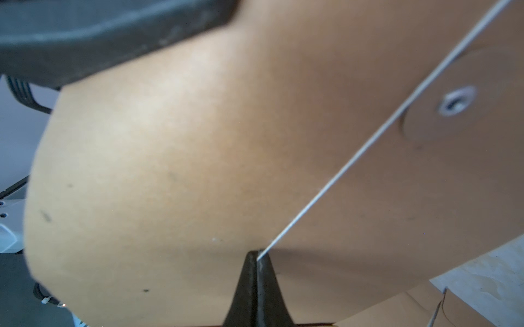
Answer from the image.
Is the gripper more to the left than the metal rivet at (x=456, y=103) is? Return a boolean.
true
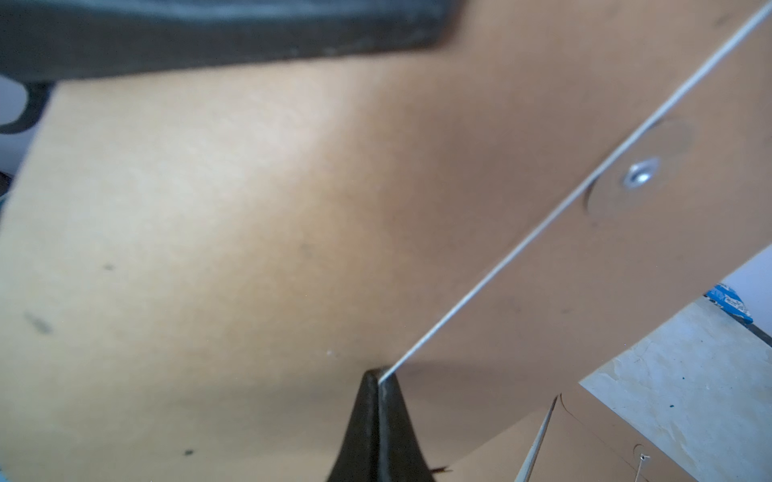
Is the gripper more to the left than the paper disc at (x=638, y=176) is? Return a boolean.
true
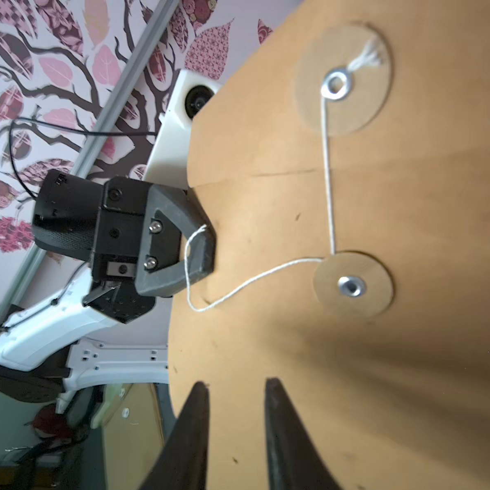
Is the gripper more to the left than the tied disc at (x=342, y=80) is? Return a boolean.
true
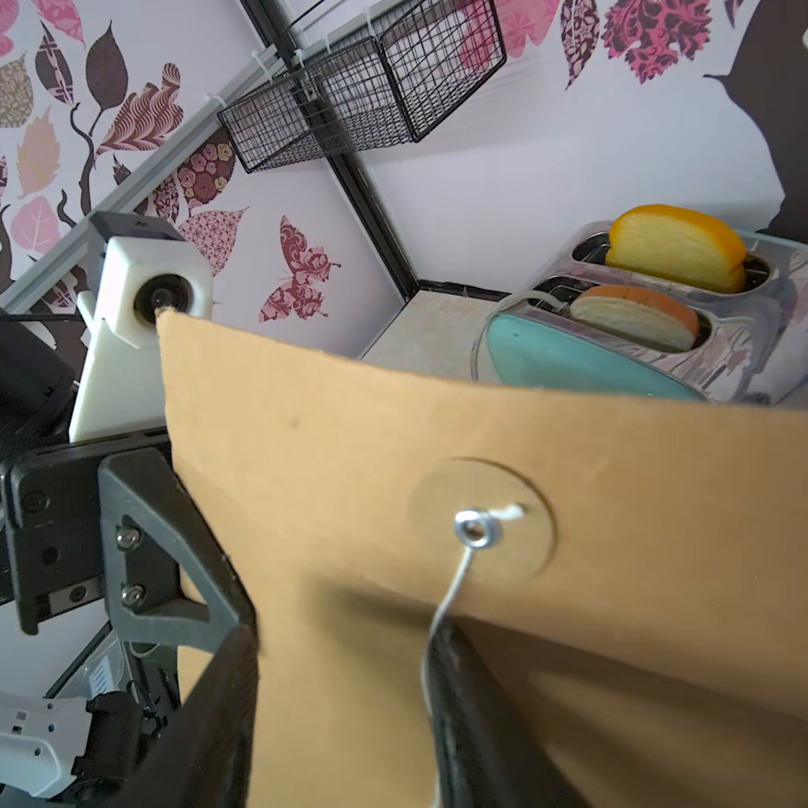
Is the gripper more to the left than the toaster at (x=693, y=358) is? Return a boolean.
true
